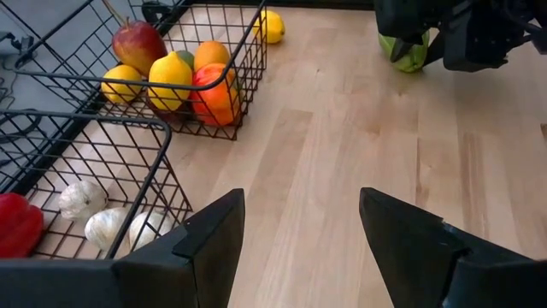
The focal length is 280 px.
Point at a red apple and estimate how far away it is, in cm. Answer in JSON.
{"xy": [138, 42], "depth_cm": 42.7}
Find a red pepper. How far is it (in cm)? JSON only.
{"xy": [21, 216], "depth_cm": 30.1}
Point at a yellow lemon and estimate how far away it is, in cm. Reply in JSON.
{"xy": [120, 93], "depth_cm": 38.7}
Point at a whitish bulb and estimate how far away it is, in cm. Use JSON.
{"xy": [103, 225], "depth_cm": 28.3}
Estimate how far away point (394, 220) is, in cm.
8.0
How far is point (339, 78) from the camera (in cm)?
43.4
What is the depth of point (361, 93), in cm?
41.0
